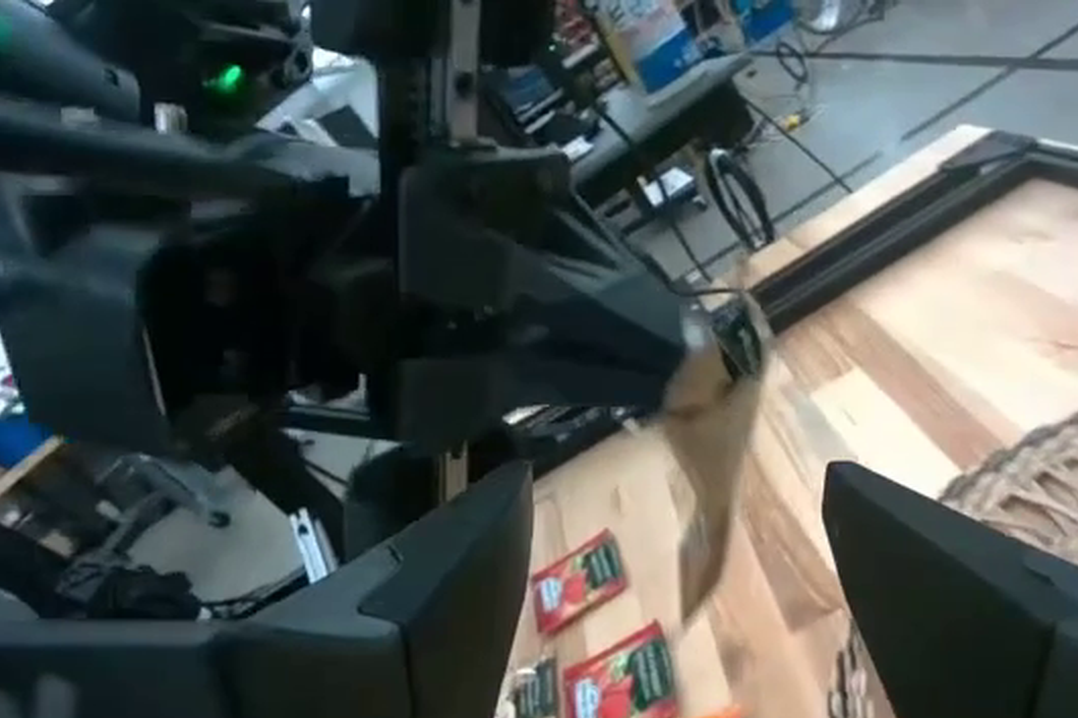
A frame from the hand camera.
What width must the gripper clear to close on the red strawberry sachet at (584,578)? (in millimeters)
Around 75 millimeters, I'd say.
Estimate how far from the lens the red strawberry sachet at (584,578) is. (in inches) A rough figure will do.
The depth is 19 inches.
